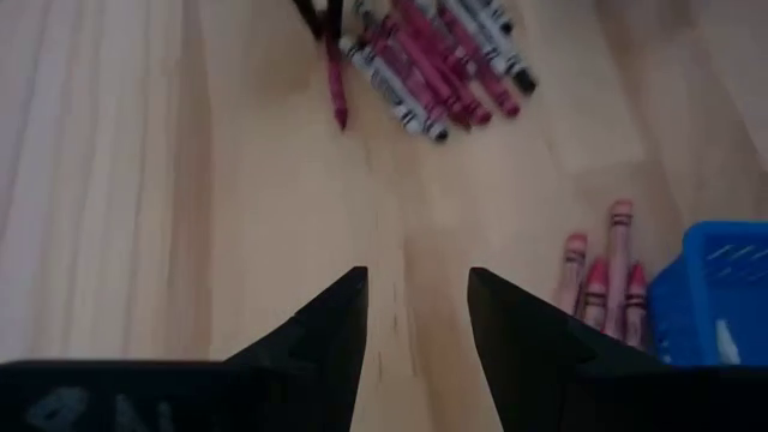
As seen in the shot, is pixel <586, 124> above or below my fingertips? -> above
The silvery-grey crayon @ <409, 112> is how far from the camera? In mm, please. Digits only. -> 223
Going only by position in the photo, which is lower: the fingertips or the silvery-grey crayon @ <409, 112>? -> the fingertips
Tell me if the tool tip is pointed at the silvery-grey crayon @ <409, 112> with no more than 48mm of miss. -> yes
